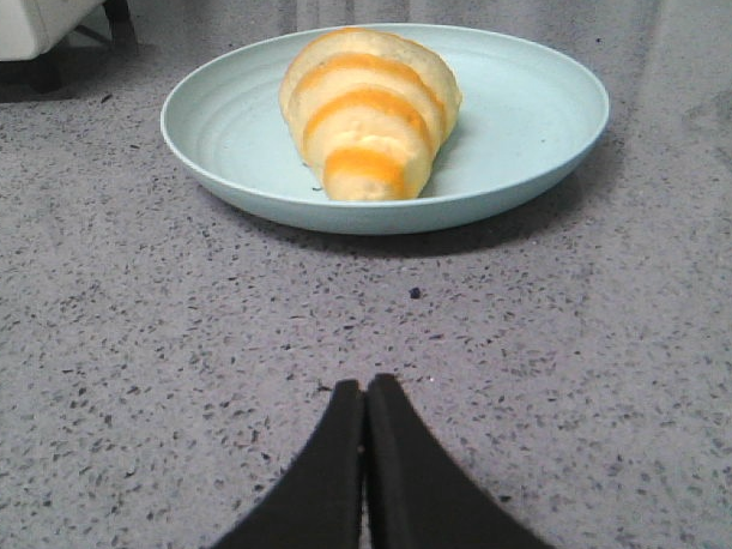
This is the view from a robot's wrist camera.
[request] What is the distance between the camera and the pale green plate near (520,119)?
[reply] 29.5 centimetres.
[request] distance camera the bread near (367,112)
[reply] 23.0 centimetres.
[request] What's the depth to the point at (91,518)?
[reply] 14.5 centimetres.
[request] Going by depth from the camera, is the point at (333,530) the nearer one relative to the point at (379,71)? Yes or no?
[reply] Yes.
